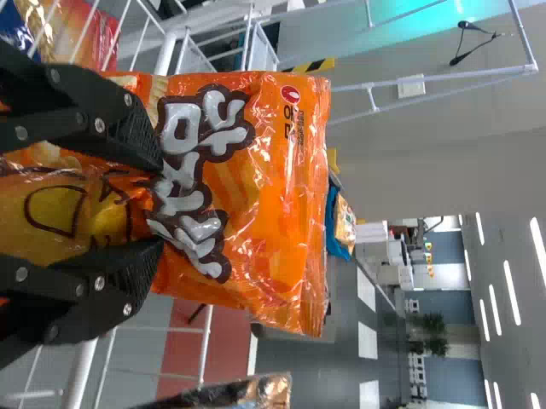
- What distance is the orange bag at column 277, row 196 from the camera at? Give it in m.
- 0.161 m
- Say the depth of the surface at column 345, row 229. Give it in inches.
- 54.0 in
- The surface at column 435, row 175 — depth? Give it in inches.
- 63.7 in
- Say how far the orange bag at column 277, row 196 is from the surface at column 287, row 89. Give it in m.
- 0.057 m
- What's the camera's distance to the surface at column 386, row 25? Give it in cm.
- 169.9 cm
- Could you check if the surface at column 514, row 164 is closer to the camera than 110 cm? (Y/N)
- N
